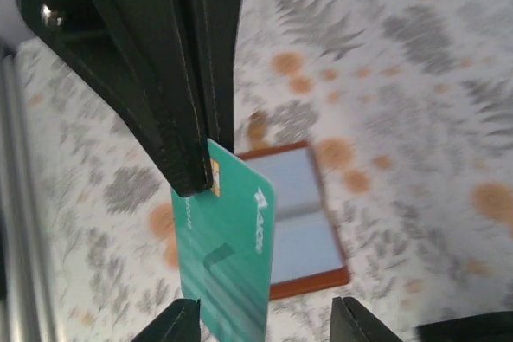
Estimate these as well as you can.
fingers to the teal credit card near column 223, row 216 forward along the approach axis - 1.8 cm
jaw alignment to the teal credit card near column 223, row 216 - left 1.3 cm / up 1.9 cm
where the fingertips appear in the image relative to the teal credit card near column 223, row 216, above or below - below
